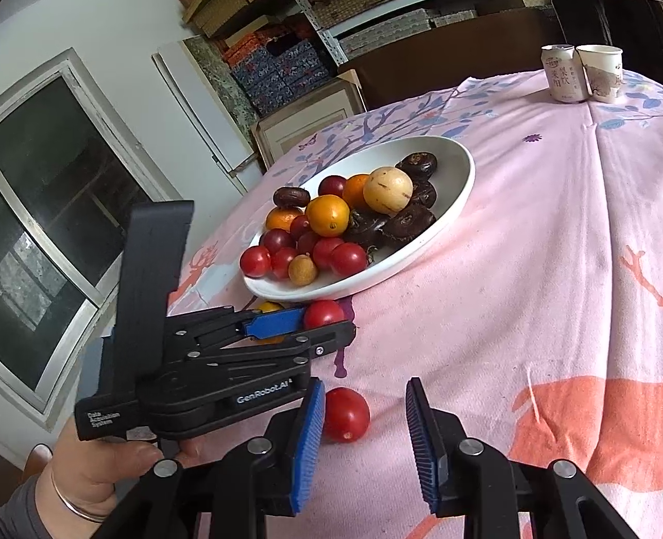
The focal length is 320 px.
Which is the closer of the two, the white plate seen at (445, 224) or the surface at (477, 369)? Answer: The surface at (477, 369).
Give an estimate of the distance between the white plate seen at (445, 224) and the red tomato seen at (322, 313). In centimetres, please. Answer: 10.8 cm.
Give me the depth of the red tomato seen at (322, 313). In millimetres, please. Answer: 226 mm.
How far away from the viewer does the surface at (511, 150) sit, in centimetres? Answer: 30.0 cm.
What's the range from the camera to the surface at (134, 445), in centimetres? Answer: 11.4 cm.
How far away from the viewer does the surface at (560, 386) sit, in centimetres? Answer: 11.9 cm.
